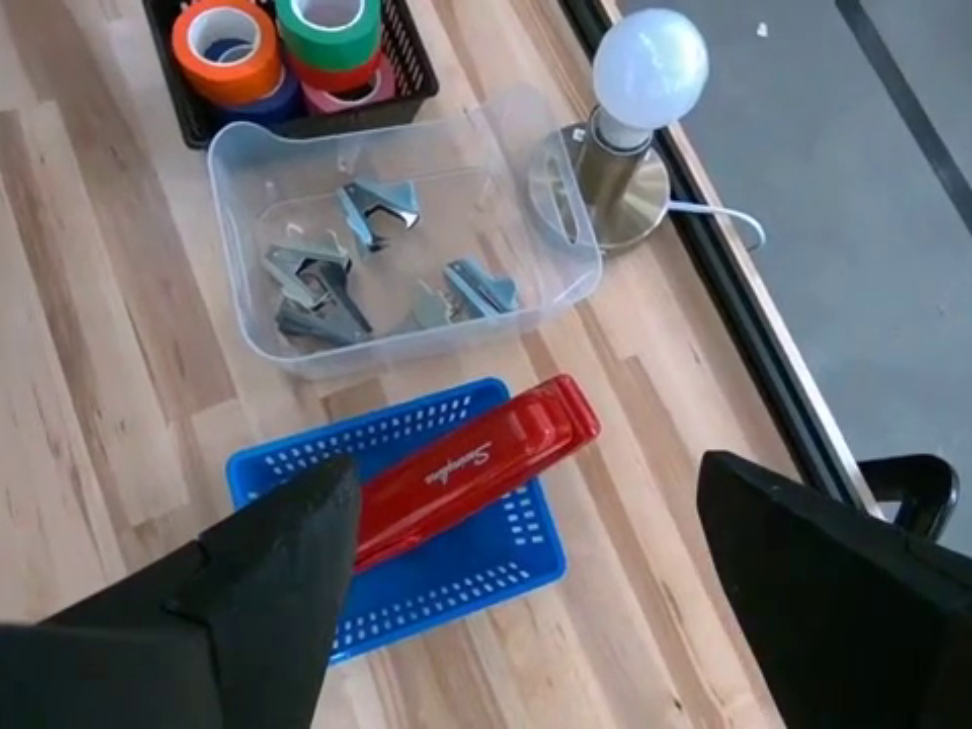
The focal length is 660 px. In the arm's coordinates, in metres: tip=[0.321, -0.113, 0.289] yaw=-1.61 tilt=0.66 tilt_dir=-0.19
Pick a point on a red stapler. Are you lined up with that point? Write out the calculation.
Red stapler: at (476, 470)
Going straight down, the gripper lands at: (446, 534)
Gap right in the image ≈ 0.010 m
Gap up in the image ≈ 0.027 m
Image right, in the arm's axes = (cos(yaw), sin(yaw)) = (cos(-1.61), sin(-1.61)) = (-0.039, -0.999)
Image up, in the arm's axes = (-sin(yaw), cos(yaw)) = (0.999, -0.039)
Move = gap right × image right + gap up × image up = 0.010 × (-0.039, -0.999) + 0.027 × (0.999, -0.039) = (0.027, -0.011) m
Target = tip + move = (0.321, -0.113) + (0.027, -0.011) = (0.348, -0.124) m
Distance to move = √(0.027² + (-0.011)²) = 0.029 m
Lined up (within 0.02 m)? 0.029 ≥ 0.02, so no
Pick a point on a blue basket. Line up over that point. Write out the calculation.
Blue basket: at (426, 590)
Going straight down, the gripper lands at: (446, 534)
Gap right in the image ≈ -0.008 m
Gap up in the image ≈ -0.028 m
Image right, in the arm's axes = (cos(yaw), sin(yaw)) = (cos(-1.61), sin(-1.61)) = (-0.039, -0.999)
Image up, in the arm's axes = (-sin(yaw), cos(yaw)) = (0.999, -0.039)
Move = gap right × image right + gap up × image up = -0.008 × (-0.039, -0.999) + (-0.028) × (0.999, -0.039) = (-0.028, 0.009) m
Target = tip + move = (0.321, -0.113) + (-0.028, 0.009) = (0.293, -0.104) m
Distance to move = √((-0.028)² + 0.009²) = 0.029 m
Lined up before moving (within 0.02 m)? 0.029 ≥ 0.02, so no
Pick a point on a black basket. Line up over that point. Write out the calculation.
Black basket: at (406, 82)
Going straight down, the gripper lands at: (446, 534)
Gap right in the image ≈ -0.031 m
Gap up in the image ≈ 0.296 m
Image right, in the arm's axes = (cos(yaw), sin(yaw)) = (cos(-1.61), sin(-1.61)) = (-0.039, -0.999)
Image up, in the arm's axes = (-sin(yaw), cos(yaw)) = (0.999, -0.039)
Move = gap right × image right + gap up × image up = -0.031 × (-0.039, -0.999) + 0.296 × (0.999, -0.039) = (0.297, 0.019) m
Target = tip + move = (0.321, -0.113) + (0.297, 0.019) = (0.618, -0.094) m
Distance to move = √(0.297² + 0.019²) = 0.298 m
Lined up before moving (within 0.02 m)? 0.298 ≥ 0.02, so no
